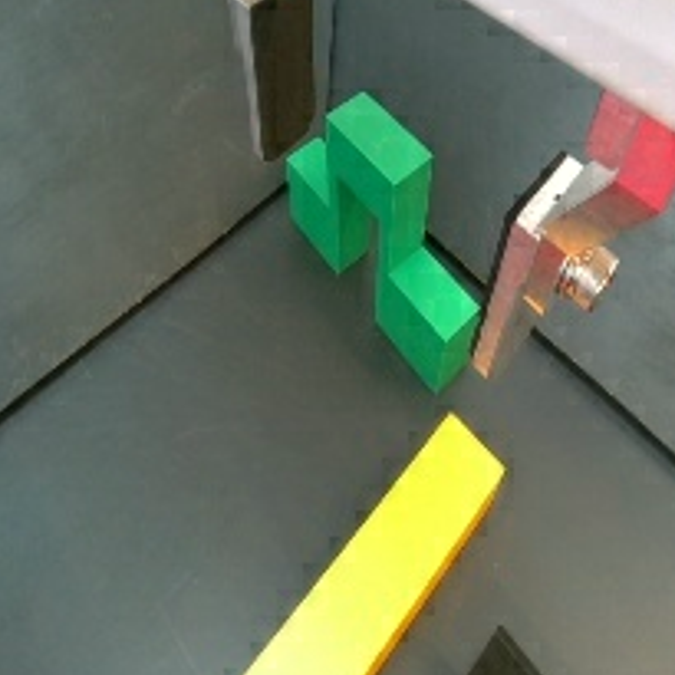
- Please tell me whether the point at column 64, row 610 or the point at column 182, row 442 is farther from the camera.
- the point at column 182, row 442
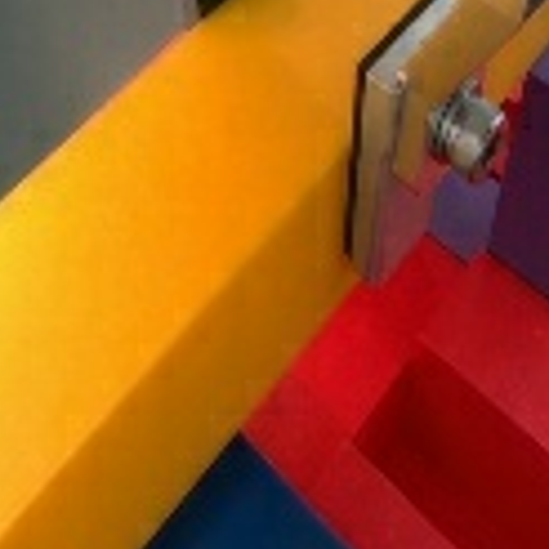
- Please tell me whether the point at column 274, row 2 or the point at column 470, row 55 is farther from the camera.
- the point at column 274, row 2
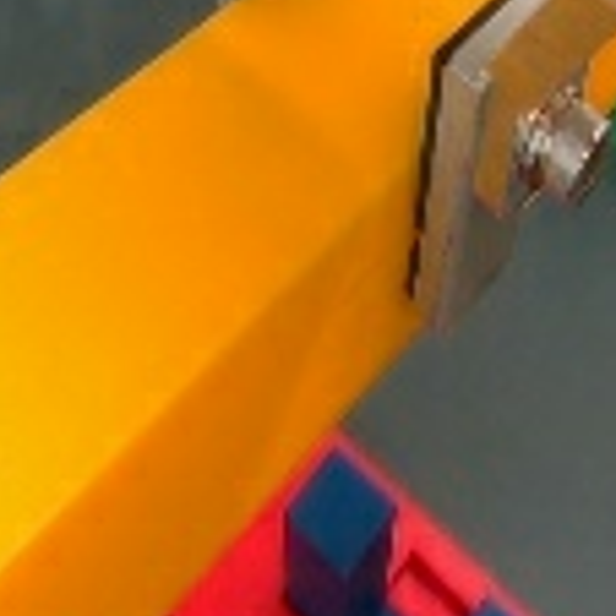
- Please tell me whether the point at column 226, row 275 or the point at column 40, row 531 is farther from the camera.
- the point at column 226, row 275
